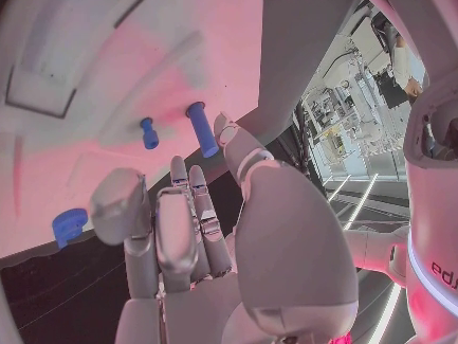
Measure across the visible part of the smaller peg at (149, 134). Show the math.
Actual size ≈ 2.4 cm
Edges: (146, 117), (152, 148)
Size in pixels = √((152 - 146)² + (148 - 117)²) = 32 px
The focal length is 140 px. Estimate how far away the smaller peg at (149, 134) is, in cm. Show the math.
Distance from the camera = focal length · actual size / size in pixels = 140 · 2.4 / 32 = 10.5 cm
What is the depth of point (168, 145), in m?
0.17
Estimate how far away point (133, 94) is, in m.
0.08
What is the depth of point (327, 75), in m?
1.77
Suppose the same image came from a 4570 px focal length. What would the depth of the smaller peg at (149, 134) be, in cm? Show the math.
Distance from the camera = focal length · actual size / size in pixels = 4570 · 2.4 / 32 = 342.8 cm
